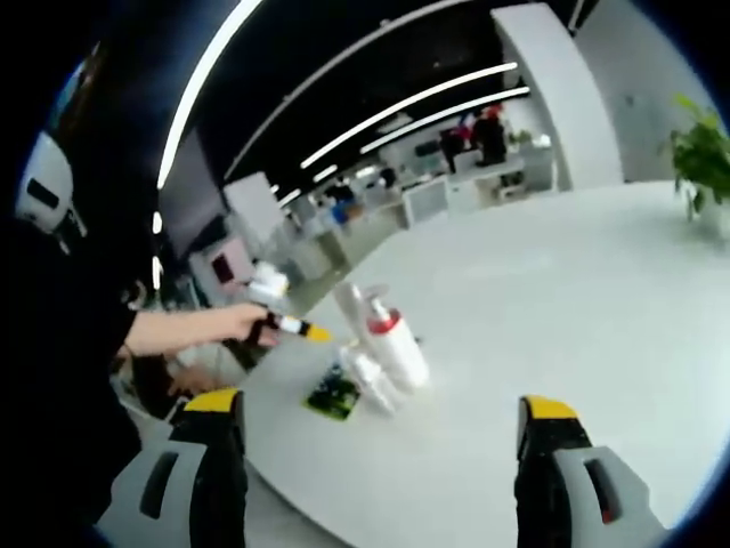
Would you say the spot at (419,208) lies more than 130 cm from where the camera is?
Yes.
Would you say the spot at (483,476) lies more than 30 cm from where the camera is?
No.
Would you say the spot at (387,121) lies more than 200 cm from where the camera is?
Yes.
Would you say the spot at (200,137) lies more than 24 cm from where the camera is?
Yes.
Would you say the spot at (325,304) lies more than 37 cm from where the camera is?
Yes.
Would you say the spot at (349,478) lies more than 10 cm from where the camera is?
Yes.
